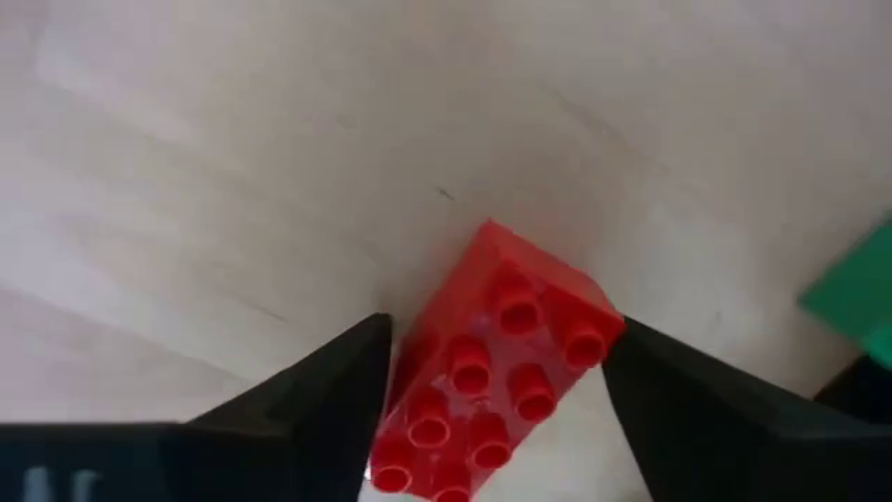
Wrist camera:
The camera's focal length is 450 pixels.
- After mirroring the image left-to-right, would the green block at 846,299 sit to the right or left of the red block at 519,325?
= left
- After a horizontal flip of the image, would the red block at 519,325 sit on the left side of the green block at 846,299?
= no
